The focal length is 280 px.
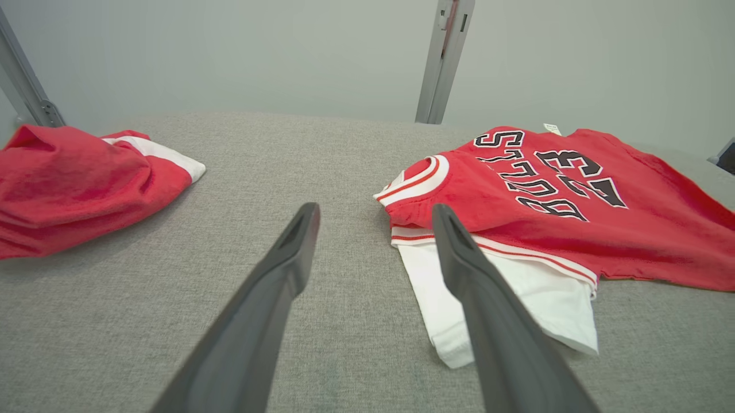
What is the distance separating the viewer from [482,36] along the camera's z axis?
0.636m

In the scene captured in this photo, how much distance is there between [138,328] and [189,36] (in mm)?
683

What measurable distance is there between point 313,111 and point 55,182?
0.607m

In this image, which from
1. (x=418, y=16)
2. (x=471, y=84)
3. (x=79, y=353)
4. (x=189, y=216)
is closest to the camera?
(x=79, y=353)

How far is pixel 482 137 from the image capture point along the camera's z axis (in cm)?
35.0

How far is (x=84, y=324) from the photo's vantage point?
6.57 inches

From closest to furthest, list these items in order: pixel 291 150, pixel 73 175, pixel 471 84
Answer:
pixel 73 175, pixel 291 150, pixel 471 84

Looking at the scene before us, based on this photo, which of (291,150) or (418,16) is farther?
(418,16)

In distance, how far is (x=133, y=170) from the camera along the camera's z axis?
0.218m

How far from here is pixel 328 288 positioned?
200mm

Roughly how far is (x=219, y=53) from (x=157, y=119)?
0.337 meters

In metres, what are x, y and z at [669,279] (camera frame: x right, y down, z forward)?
(0.259, 0.070, 0.227)

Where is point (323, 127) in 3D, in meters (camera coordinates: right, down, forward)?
(-0.061, -0.101, 0.396)

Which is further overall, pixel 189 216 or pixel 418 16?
pixel 418 16

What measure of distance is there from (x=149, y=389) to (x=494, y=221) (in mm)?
252

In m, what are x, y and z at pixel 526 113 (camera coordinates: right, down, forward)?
(0.433, -0.231, 0.756)

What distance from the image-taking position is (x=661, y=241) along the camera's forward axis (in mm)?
239

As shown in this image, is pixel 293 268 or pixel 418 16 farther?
pixel 418 16

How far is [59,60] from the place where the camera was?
628 mm

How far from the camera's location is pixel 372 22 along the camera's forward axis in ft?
2.009

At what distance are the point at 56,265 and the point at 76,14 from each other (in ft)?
2.378

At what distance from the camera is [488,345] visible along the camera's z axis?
6.1cm

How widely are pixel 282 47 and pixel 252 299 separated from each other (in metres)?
0.700
